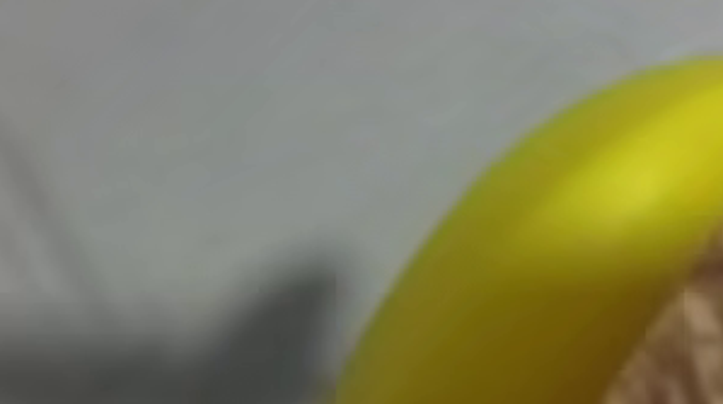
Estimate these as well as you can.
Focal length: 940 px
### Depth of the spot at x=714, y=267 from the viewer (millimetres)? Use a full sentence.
The distance between the lens and the spot at x=714, y=267 is 368 millimetres.

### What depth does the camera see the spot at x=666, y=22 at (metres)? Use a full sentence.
The estimated depth of the spot at x=666, y=22 from the camera is 0.386 metres.

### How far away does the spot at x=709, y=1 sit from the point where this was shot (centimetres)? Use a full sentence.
The camera sees the spot at x=709, y=1 at a depth of 38.6 centimetres.

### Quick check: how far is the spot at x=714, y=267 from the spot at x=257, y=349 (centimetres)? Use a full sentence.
The 3D distance between the spot at x=714, y=267 and the spot at x=257, y=349 comes to 19.3 centimetres.

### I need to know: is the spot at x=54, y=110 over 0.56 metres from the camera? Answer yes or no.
No

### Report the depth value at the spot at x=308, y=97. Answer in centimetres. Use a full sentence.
From where the picture was taken, the spot at x=308, y=97 is about 39.7 centimetres away.

